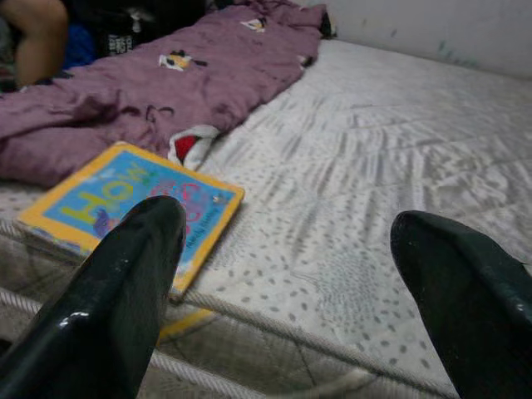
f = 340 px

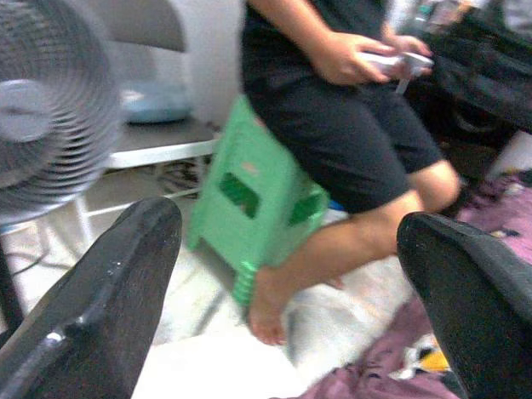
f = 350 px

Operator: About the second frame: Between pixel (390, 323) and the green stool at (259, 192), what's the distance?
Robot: 23.8 inches
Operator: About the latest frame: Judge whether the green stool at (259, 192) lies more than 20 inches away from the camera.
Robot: Yes
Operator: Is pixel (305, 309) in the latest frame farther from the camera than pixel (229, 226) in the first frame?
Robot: Yes
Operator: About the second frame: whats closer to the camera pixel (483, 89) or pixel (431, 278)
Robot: Pixel (431, 278)
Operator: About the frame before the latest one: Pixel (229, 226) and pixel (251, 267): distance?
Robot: 2.7 inches
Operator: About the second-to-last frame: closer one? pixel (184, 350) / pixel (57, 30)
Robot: Pixel (184, 350)
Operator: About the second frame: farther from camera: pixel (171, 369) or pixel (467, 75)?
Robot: Pixel (467, 75)
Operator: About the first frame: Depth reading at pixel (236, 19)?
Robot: 45.8 inches
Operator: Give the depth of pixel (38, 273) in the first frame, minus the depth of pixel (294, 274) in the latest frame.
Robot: -17.9 inches
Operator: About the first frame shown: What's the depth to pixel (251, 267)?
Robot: 14.0 inches
